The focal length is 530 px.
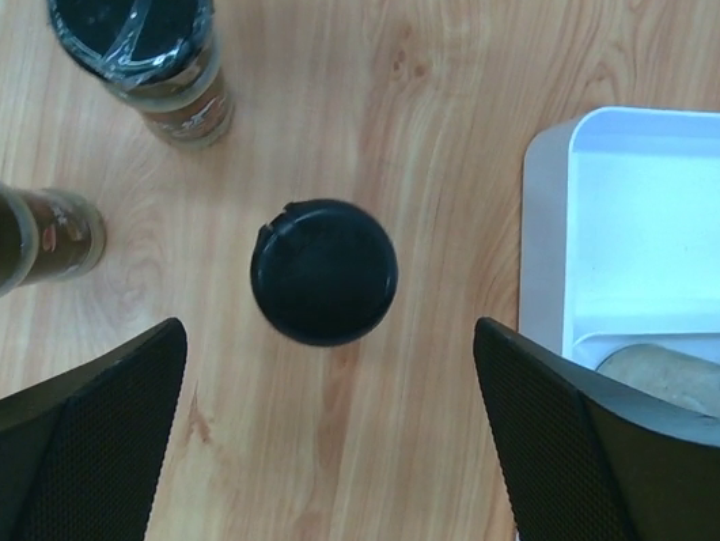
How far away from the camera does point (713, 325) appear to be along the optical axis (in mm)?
277

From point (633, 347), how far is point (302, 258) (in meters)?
0.20

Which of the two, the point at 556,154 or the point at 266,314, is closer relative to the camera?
the point at 266,314

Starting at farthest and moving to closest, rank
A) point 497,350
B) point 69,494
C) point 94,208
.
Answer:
point 94,208
point 497,350
point 69,494

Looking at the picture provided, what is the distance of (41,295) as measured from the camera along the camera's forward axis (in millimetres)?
226

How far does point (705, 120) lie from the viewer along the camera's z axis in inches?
9.12

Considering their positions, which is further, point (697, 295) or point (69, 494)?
point (697, 295)

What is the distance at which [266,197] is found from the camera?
0.24m

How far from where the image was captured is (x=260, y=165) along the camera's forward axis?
0.781 ft

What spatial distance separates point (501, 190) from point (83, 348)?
0.21m

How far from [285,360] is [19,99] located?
16.4 centimetres

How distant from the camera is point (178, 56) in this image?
0.13 meters

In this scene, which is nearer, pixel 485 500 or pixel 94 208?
pixel 94 208

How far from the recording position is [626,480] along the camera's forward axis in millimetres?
77

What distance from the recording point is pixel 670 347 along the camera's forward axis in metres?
0.28

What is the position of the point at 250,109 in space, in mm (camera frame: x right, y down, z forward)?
(-50, -73, 236)

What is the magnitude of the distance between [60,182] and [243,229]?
3.25 inches

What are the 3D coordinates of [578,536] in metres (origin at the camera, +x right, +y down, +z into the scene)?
(0.037, 0.045, 0.092)

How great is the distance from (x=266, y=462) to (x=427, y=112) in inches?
7.21

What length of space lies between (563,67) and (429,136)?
76 millimetres

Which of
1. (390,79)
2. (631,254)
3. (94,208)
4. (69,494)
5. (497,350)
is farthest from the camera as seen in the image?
(631,254)

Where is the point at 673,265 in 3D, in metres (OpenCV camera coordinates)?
(0.160, -0.003, 0.275)

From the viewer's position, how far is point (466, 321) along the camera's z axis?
10.29 inches
